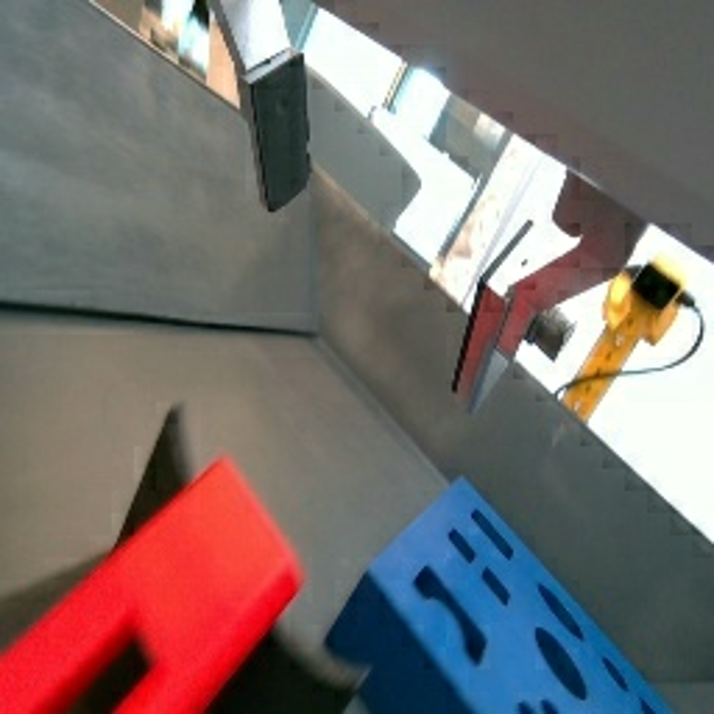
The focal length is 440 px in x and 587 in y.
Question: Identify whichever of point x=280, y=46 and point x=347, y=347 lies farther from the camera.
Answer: Point x=347, y=347.

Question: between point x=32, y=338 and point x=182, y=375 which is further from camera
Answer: Point x=182, y=375.

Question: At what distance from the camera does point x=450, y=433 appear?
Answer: Approximately 56.7 cm.

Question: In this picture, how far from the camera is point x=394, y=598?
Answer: Approximately 24.6 cm.

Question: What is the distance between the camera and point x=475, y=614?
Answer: Approximately 28.5 cm.

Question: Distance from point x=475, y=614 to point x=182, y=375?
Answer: Approximately 26.6 cm.

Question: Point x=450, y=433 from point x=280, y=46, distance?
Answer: Approximately 47.7 cm.

